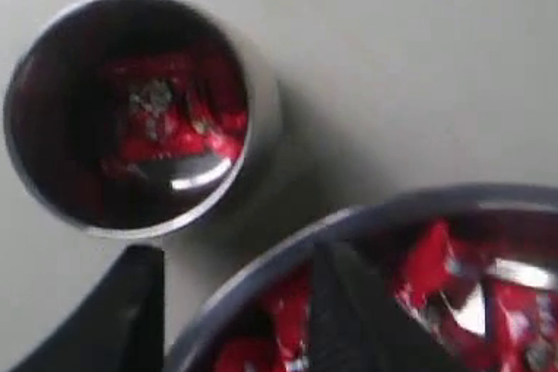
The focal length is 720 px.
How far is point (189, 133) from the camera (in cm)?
23.4
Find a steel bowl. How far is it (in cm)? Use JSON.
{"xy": [60, 120], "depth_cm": 20.6}
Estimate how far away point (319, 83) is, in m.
0.253
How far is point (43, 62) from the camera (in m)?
0.192
